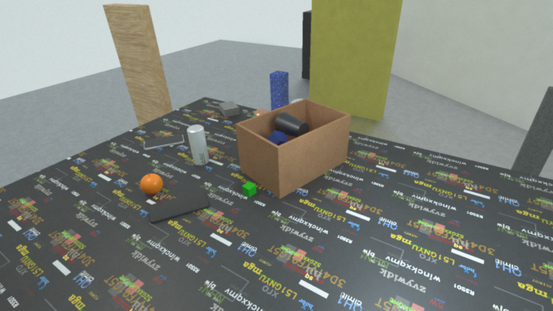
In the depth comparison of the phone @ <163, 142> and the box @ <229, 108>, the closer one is the phone.
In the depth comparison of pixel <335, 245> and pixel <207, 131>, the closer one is pixel <335, 245>.
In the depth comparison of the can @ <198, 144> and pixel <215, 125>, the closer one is the can @ <198, 144>.
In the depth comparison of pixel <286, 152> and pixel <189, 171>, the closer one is pixel <286, 152>.
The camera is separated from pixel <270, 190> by 35.3 in.
